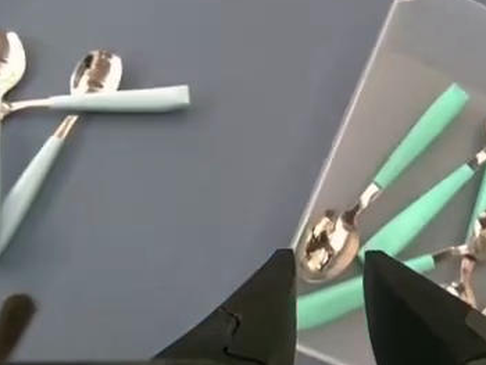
Will the fingertips stop short of the pale-handled spoon seen at [329, 239] if the gripper is pushed forward 8 inches? Answer in JSON. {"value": false}
Is the white handle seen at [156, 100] positioned on the right or on the left of the teal spoon seen at [329, 303], as seen in the image? Answer in JSON. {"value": "left"}
The pale-handled spoon seen at [329, 239] stays where it is. Does the white handle need to be moved left or right to reach it? Answer in JSON. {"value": "right"}
In the wrist camera image, which vertical direction is the teal spoon seen at [329, 303] from the pale-handled spoon seen at [329, 239]? Reply with down or up. Answer in JSON. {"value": "down"}
